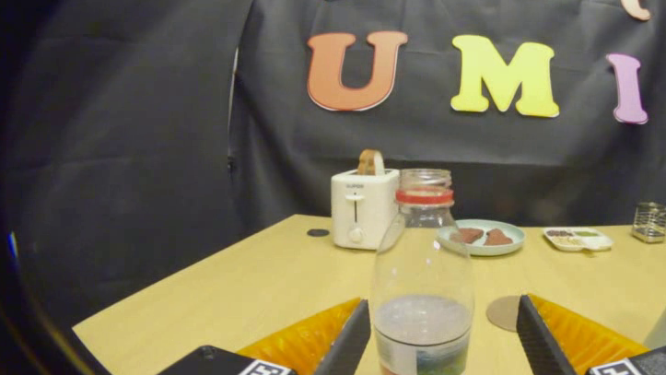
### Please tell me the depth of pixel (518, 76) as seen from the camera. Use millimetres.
Maybe 731 mm.

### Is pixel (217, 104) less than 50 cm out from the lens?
no

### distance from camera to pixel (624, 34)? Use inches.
Looks like 22.4 in.

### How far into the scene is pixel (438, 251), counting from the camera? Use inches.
It's roughly 5.5 in from the lens.

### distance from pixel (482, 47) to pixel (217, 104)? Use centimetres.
~87.9 cm

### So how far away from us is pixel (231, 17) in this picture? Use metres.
It's about 0.892 m away.

